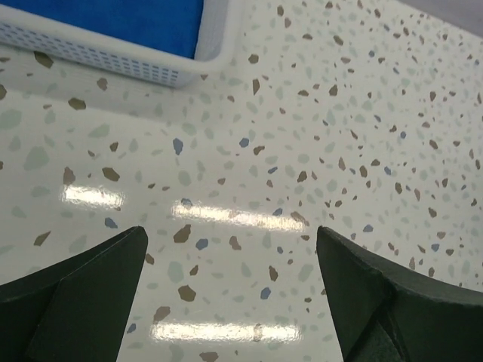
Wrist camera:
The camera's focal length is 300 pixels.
What's the left-right separation from the fingertips to the white basket at pixel <79, 44> (inches)? Answer: Left 5.5 inches.
whats the distance gripper tips -> the blue towel at pixel <164, 26>
(in inches) Answer: 13.2 inches.
how far is the white basket at pixel <79, 44> in front of gripper along the direction its pointing
(in inches) Answer: 7.4 inches.
